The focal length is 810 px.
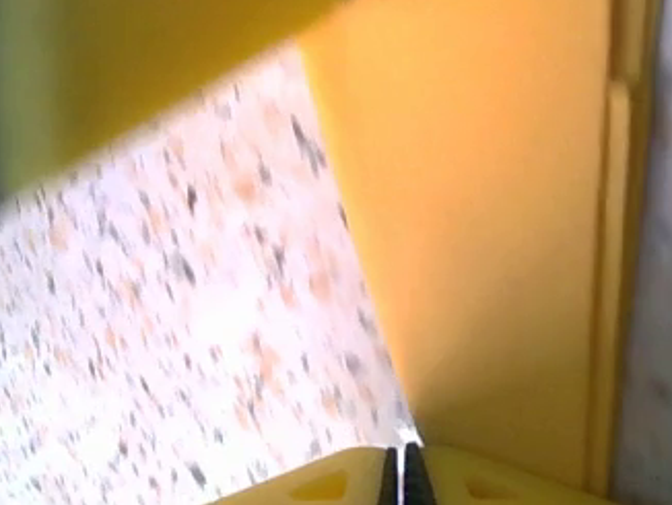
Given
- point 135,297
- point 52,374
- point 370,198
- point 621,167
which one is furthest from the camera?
point 52,374

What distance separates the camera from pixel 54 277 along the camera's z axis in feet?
0.494

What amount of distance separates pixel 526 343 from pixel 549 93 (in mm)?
24

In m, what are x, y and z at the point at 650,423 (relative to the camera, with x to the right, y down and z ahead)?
(0.029, 0.016, 0.073)

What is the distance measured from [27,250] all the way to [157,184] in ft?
0.166

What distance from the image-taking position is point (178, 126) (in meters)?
0.110

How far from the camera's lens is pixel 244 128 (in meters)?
0.100

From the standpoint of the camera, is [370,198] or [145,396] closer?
[370,198]

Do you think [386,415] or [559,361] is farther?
[386,415]

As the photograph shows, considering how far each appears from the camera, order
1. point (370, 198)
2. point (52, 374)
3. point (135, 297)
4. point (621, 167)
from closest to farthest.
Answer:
point (621, 167)
point (370, 198)
point (135, 297)
point (52, 374)

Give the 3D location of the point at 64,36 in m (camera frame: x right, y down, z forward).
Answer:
(-0.018, -0.014, 0.053)

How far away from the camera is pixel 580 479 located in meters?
0.078

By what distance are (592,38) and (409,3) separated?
0.019 metres

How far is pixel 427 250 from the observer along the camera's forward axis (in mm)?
82

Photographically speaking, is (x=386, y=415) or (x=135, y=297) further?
(x=135, y=297)

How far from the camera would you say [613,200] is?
0.218 feet

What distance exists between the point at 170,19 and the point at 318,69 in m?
0.028

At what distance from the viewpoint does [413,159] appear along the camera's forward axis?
0.080m

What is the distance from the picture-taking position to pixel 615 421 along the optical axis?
0.075m

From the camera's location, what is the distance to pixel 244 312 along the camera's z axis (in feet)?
0.368

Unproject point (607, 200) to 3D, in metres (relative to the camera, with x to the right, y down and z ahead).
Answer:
(0.023, -0.004, 0.067)

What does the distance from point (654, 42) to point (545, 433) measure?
1.53 inches

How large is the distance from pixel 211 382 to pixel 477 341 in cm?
5.4
